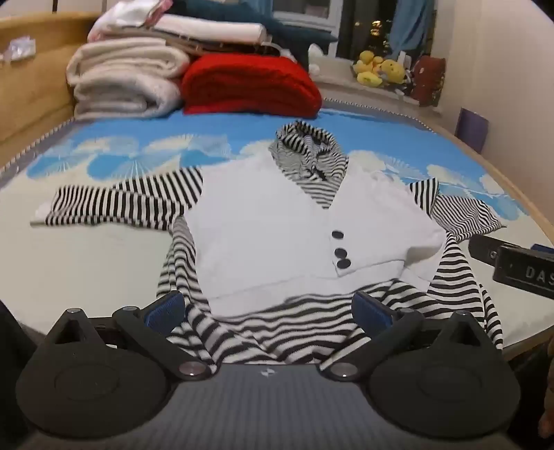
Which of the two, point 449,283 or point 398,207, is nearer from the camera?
point 449,283

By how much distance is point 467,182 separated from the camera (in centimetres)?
72.5

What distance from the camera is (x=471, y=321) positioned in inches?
2.81

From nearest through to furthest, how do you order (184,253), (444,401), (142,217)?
(444,401)
(184,253)
(142,217)

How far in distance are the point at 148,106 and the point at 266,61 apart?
1.681 feet

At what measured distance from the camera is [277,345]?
0.261 meters

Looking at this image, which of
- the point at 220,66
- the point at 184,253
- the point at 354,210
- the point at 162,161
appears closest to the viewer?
the point at 184,253

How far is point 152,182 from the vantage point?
50.3 centimetres

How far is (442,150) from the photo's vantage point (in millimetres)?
959

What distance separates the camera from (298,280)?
34.1cm

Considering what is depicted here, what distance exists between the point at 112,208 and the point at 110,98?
813 millimetres

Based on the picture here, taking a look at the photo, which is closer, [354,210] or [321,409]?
[321,409]

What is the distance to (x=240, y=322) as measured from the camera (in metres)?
0.282

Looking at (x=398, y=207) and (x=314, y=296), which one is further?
(x=398, y=207)

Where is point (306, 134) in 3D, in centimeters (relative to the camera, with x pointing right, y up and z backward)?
(11.2, 30.9, -77.6)

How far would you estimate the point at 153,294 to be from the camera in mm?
303

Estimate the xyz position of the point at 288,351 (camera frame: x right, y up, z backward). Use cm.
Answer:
(1.8, -12.9, -25.5)

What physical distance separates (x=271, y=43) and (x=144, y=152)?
2.397 ft

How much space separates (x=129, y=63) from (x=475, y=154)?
1.645 meters

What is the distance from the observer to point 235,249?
0.378m

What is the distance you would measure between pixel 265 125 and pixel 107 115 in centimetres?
71.4

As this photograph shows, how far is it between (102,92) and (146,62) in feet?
0.788

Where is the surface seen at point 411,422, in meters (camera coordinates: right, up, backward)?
(0.030, -0.040, -0.037)
